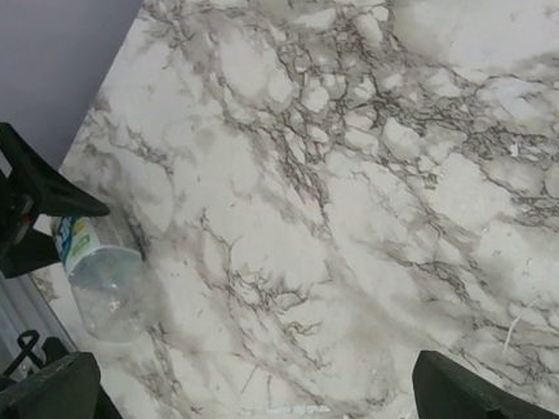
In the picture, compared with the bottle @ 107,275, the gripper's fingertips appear lower.
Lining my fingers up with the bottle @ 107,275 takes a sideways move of 14.9cm left.
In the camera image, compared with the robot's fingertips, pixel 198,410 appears lower.
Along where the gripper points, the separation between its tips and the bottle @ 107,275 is 26.7cm.
